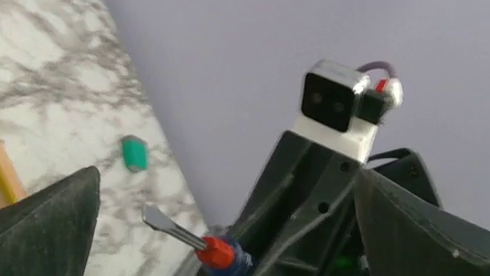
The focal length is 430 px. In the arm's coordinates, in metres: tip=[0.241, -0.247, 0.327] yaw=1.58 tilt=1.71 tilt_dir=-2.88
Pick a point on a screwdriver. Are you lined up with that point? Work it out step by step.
Screwdriver: at (222, 256)
Spot straight below the gripper: left of the image
Offset right in the image: about 0.050 m
Offset up in the image: about 0.016 m
Image right, in the arm's axes = (cos(yaw), sin(yaw)) = (cos(1.58), sin(1.58)) = (-0.009, 1.000)
Image up, in the arm's axes = (-sin(yaw), cos(yaw)) = (-1.000, -0.009)
Move = offset right * image right + offset up * image up = 0.050 * (-0.009, 1.000) + 0.016 * (-1.000, -0.009) = (-0.016, 0.050) m
New position = tip + move = (0.241, -0.247) + (-0.016, 0.050) = (0.225, -0.197) m
Distance to move = sqrt((-0.016)^2 + 0.050^2) = 0.052 m
Lined up (within 0.02 m)? 0.052 >= 0.02, so no
